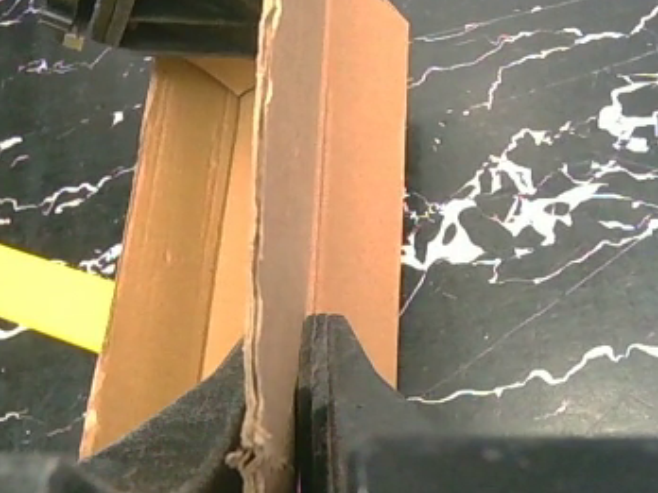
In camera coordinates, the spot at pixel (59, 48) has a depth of 38.5 centimeters.
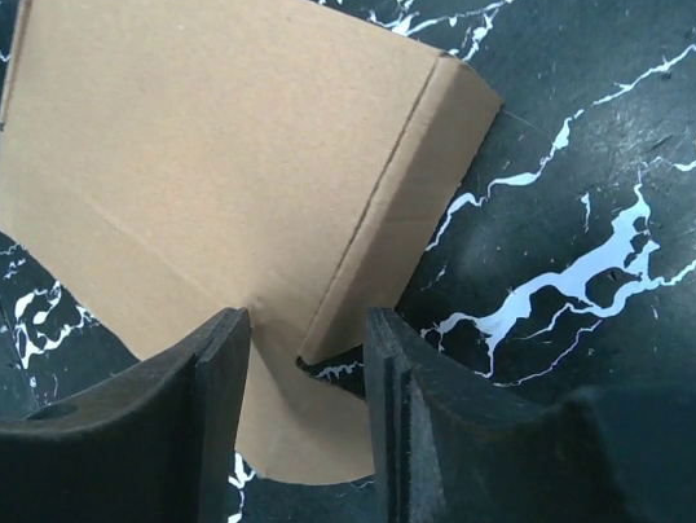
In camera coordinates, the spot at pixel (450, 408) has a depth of 6.9 centimeters.
